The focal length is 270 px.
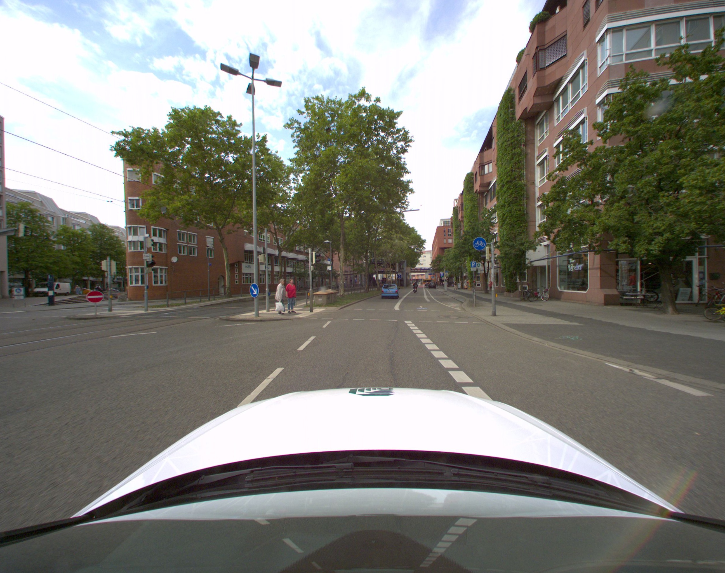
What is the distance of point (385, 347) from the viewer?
6513 millimetres

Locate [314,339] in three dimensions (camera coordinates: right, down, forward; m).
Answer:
(-1.45, 1.46, 7.36)

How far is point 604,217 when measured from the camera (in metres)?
11.0

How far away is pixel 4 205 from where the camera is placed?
99.5 ft

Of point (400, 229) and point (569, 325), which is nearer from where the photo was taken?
point (569, 325)

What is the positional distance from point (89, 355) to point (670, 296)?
24666mm

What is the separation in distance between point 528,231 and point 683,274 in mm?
9845

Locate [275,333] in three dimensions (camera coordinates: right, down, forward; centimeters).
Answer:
(-284, 148, 836)

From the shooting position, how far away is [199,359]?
5510mm

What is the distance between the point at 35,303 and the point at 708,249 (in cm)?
5246

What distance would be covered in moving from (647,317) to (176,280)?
148ft

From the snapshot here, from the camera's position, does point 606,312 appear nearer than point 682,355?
No

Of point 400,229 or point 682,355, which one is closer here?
point 682,355

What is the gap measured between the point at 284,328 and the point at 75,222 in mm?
83006

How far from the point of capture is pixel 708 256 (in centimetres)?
1461

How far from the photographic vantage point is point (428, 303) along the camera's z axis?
2003 centimetres

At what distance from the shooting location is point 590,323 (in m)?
9.97

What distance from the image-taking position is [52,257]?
132 ft

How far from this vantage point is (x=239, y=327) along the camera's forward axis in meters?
9.57

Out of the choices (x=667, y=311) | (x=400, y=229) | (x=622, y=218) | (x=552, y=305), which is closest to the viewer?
(x=622, y=218)

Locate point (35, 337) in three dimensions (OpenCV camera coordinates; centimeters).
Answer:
(-1049, 162, 857)

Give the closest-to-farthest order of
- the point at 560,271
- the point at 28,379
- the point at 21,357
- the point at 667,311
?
the point at 28,379 → the point at 21,357 → the point at 667,311 → the point at 560,271

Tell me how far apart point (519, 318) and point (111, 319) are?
19310mm
